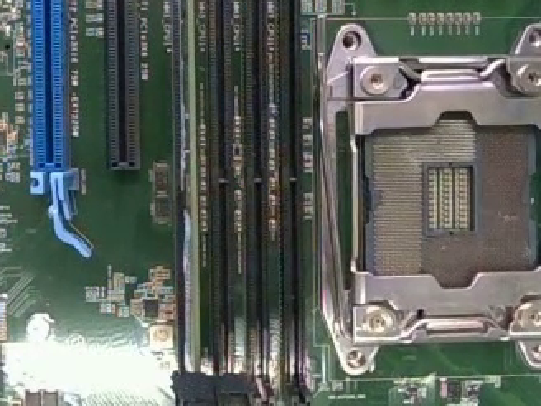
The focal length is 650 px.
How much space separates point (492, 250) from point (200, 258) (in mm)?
87

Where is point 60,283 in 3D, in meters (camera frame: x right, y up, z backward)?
(-0.062, -0.024, -0.189)

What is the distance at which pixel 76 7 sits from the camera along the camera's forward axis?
0.18 metres

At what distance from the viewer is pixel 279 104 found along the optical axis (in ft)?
0.63

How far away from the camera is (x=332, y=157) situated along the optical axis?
19.6cm

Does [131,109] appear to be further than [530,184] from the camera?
No

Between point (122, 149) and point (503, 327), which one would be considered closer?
point (122, 149)

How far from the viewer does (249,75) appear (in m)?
0.19

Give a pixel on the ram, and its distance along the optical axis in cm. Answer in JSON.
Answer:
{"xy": [183, 129], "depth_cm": 18.7}

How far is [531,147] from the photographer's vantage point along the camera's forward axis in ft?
0.67

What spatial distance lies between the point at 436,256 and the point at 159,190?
8.5 cm

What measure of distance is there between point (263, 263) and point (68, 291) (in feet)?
0.19

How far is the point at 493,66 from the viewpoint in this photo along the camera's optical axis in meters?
0.20

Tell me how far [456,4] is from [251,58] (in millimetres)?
64

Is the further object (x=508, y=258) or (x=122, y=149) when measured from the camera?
(x=508, y=258)

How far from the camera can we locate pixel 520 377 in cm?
21.3

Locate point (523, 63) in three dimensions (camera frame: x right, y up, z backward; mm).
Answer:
(74, 41, -199)

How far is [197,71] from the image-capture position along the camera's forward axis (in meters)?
0.19
